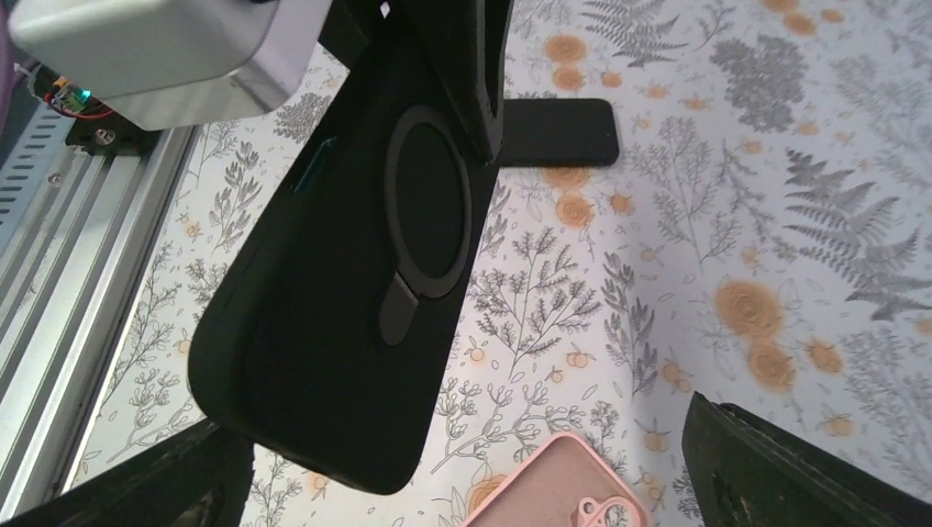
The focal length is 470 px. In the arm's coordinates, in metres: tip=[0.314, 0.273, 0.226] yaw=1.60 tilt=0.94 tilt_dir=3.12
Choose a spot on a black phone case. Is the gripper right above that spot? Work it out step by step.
Black phone case: pixel (321, 339)
Where the gripper would land: (460, 491)
Gap right in the image ≈ -0.032 m
Gap up in the image ≈ 0.016 m
Image right, in the arm's axes = (cos(yaw), sin(yaw)) = (cos(1.60), sin(1.60)) = (-0.029, 1.000)
Image up, in the arm's axes = (-sin(yaw), cos(yaw)) = (-1.000, -0.029)
Move = gap right × image right + gap up × image up = -0.032 × (-0.029, 1.000) + 0.016 × (-1.000, -0.029) = (-0.015, -0.032) m
Goal = tip + move = (0.314, 0.273) + (-0.015, -0.032) = (0.299, 0.241) m
Length of the move = √((-0.015)² + (-0.032)²) = 0.035 m
Lined up (within 0.02 m)? 0.035 ≥ 0.02, so no
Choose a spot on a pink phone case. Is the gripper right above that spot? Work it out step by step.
Pink phone case: pixel (564, 491)
Where the gripper would land: (460, 491)
Gap right in the image ≈ 0.062 m
Gap up in the image ≈ 0.000 m
Image right, in the arm's axes = (cos(yaw), sin(yaw)) = (cos(1.60), sin(1.60)) = (-0.029, 1.000)
Image up, in the arm's axes = (-sin(yaw), cos(yaw)) = (-1.000, -0.029)
Move = gap right × image right + gap up × image up = 0.062 × (-0.029, 1.000) + 0.000 × (-1.000, -0.029) = (-0.002, 0.062) m
Goal = tip + move = (0.314, 0.273) + (-0.002, 0.062) = (0.312, 0.335) m
Length of the move = √((-0.002)² + 0.062²) = 0.062 m
Lined up (within 0.02 m)? 0.062 ≥ 0.02, so no
